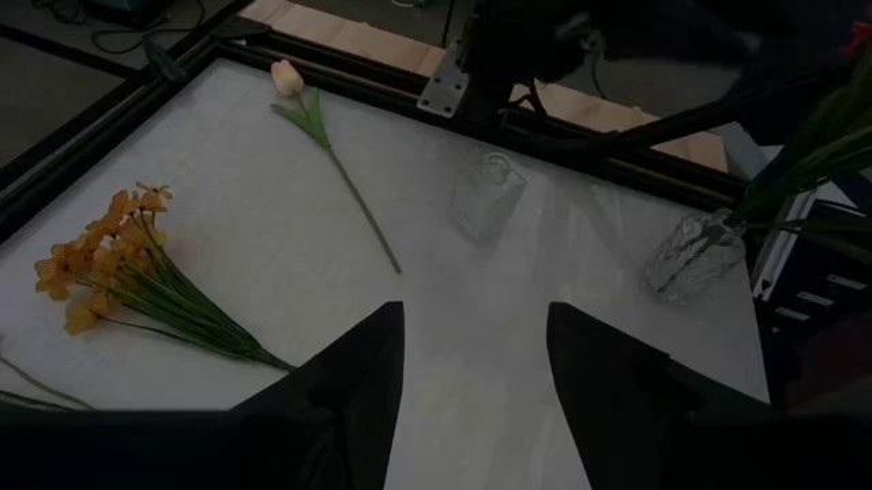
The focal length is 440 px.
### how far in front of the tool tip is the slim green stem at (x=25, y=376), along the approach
around 177 mm

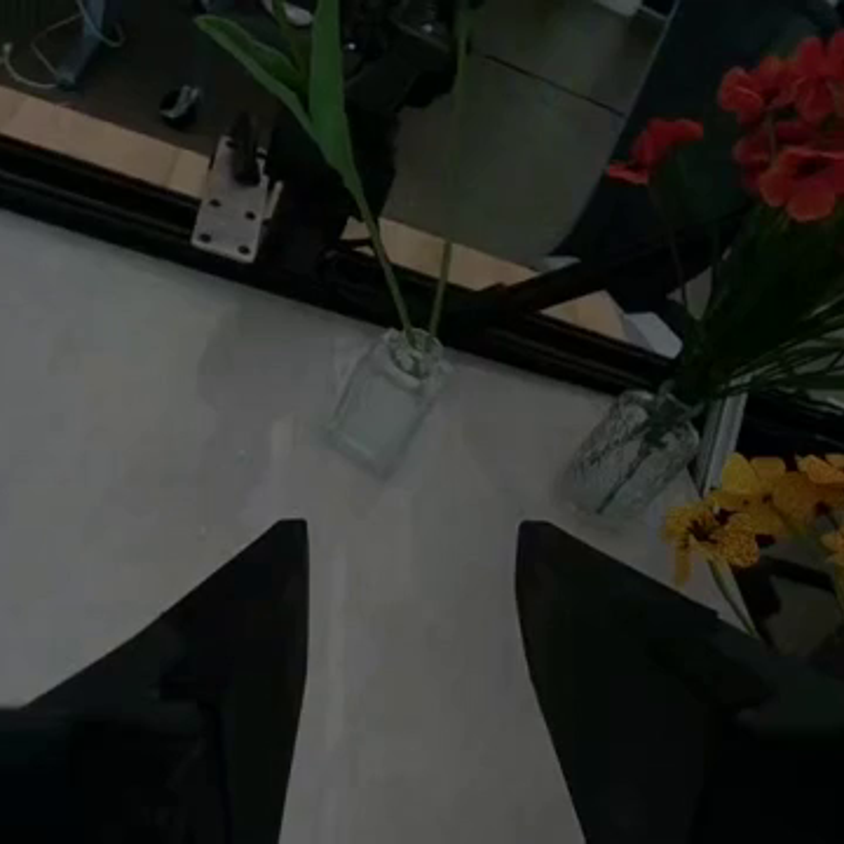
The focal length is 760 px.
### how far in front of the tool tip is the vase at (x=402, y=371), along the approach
around 368 mm

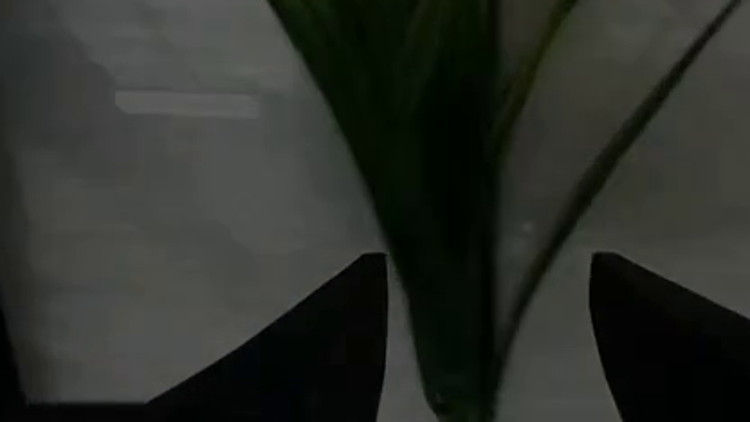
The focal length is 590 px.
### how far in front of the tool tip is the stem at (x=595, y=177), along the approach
around 26 mm

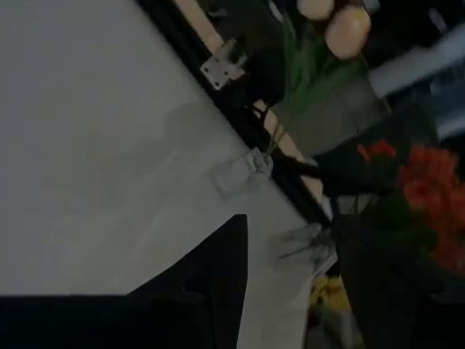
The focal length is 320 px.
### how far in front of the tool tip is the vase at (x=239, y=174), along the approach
around 363 mm

